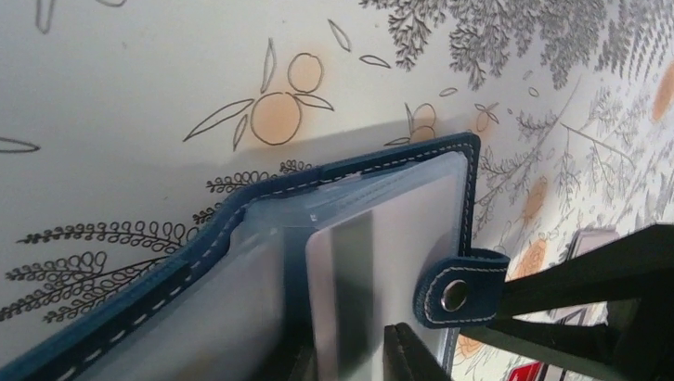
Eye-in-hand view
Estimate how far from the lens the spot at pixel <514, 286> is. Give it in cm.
13.7 centimeters
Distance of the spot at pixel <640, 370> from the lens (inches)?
5.5 inches
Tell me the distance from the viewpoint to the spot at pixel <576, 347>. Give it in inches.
5.7 inches
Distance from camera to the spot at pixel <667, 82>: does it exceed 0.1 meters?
yep
